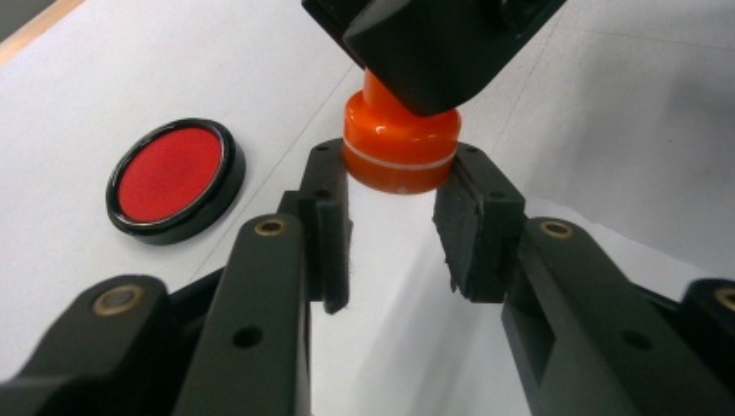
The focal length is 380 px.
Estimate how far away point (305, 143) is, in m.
0.189
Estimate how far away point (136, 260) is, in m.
0.175
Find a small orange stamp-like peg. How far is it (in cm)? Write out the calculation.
Location: (399, 143)
Edges: (346, 119), (449, 164)
Span in pixels = sqrt((449 - 346)^2 + (164 - 119)^2) = 112 px
Real span: about 2.3 cm
Distance = focal length * real span / span in pixels = 380 * 2.3 / 112 = 7.8 cm
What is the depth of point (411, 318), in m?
0.135
